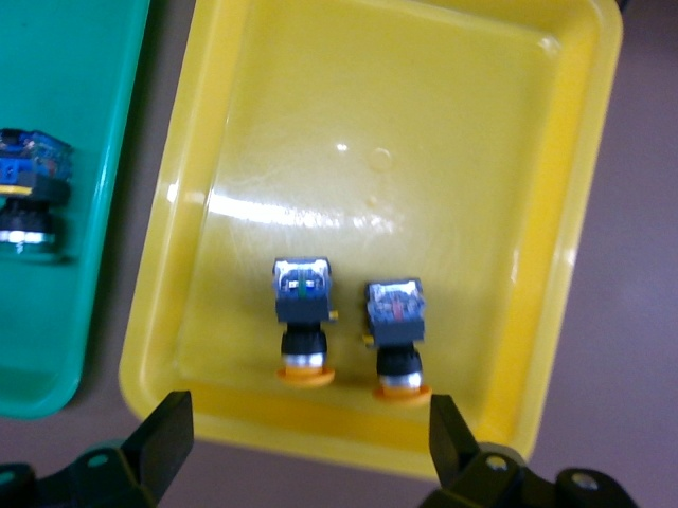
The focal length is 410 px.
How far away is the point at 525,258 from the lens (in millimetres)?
281

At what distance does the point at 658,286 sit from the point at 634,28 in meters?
0.187

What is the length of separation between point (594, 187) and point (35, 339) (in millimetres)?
398

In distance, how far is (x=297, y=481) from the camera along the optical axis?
0.921 feet

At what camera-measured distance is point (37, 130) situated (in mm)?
244

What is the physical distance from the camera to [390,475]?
0.285m

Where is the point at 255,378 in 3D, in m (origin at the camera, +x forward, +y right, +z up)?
(0.280, -0.059, -0.084)

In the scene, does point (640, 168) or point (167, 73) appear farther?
point (640, 168)

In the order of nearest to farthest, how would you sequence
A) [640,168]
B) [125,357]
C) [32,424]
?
[125,357] → [32,424] → [640,168]

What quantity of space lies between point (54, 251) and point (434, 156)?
0.263 meters

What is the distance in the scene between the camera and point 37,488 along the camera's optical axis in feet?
0.335

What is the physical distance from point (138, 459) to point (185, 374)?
172mm

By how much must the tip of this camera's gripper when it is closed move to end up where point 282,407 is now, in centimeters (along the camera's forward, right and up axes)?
(11.0, -2.9, -4.2)

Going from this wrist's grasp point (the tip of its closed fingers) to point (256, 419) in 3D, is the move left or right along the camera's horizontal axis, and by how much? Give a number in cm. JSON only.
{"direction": "left", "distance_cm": 4.3}

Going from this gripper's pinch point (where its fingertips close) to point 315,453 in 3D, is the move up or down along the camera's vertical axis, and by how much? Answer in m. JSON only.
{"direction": "down", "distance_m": 0.066}

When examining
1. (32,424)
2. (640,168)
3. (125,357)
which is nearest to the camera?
(125,357)

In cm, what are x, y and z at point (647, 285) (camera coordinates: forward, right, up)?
(29.4, 22.2, -2.1)

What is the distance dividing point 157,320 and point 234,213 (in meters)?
0.084

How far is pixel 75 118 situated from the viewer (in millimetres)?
269

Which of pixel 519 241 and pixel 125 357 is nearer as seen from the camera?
pixel 125 357

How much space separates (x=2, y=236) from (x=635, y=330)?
0.421 meters

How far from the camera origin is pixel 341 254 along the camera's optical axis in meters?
0.282

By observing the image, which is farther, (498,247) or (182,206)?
(498,247)

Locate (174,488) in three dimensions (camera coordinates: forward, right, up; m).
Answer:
(0.275, -0.113, -0.158)

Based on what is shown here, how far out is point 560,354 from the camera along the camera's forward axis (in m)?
0.291

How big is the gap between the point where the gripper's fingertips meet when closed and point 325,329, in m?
0.120

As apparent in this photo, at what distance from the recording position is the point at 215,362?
0.910 feet
